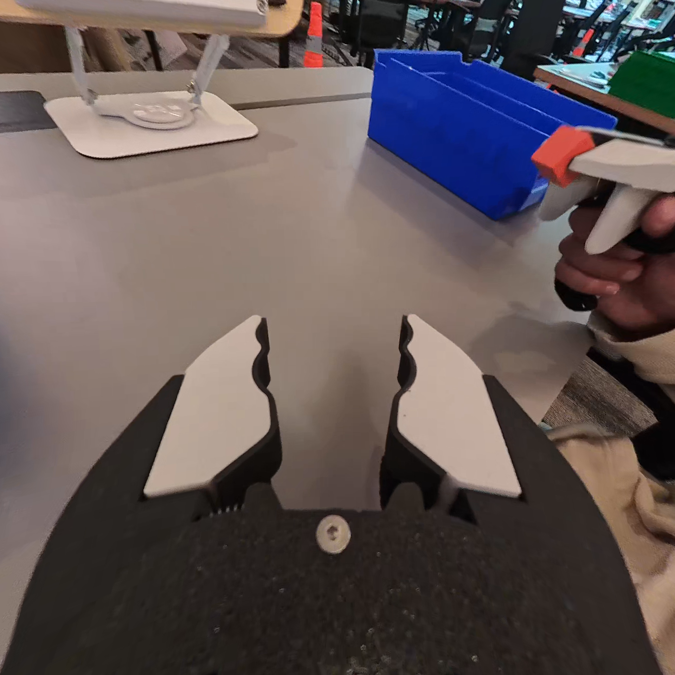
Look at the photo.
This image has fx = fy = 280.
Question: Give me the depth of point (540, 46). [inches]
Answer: 65.5in.

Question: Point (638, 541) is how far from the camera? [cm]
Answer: 25.0cm.

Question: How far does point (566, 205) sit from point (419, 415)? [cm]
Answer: That's roughly 23.5cm.

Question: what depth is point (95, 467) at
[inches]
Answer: Looks like 2.5in.

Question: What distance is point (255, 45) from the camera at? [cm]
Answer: I'd estimate 322.8cm.

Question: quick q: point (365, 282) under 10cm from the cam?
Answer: no

